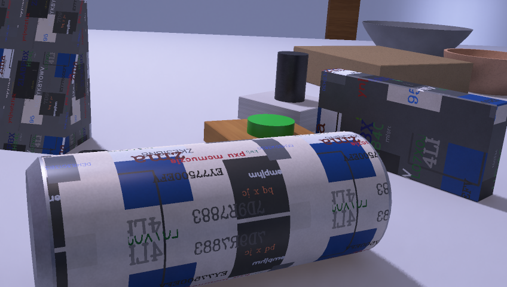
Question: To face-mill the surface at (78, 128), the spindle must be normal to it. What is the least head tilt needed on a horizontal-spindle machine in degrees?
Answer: 0

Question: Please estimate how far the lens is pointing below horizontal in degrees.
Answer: 17

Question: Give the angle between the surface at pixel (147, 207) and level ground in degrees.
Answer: 57

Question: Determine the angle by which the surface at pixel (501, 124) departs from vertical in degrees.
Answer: 0

